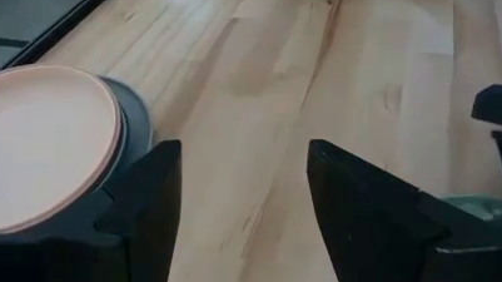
can u tell if the large grey plate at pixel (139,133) is left or right of gripper -> Left.
how much further forward from the fingertips to the large grey plate
Give it in centimeters. A rough figure will do. -> About 28 centimetres.
